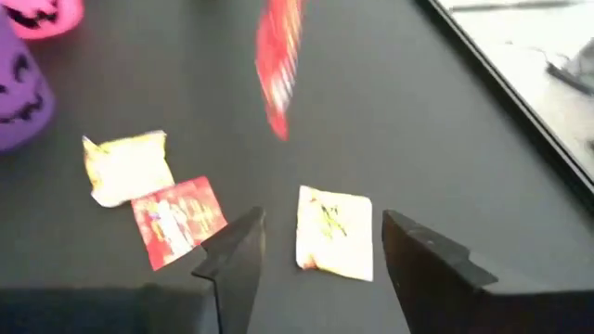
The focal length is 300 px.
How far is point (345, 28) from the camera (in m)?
0.478
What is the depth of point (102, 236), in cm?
27.0
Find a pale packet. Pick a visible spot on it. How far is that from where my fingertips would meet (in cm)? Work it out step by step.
Where the fingertips would meet: at (329, 219), depth ≈ 10.9 cm
Pale packet: at (334, 233), depth ≈ 29.3 cm
Ahead = object depth − fingertip depth = 29.3 − 10.9 = 18.4 cm
Right of the fingertips ≈ 2.3 cm
Down from the fingertips ≈ 4.4 cm
Total distance = √(ahead² + right² + down²) = √(18.4² + 2.3² + 4.4²) = 19.1 cm
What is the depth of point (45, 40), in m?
0.381
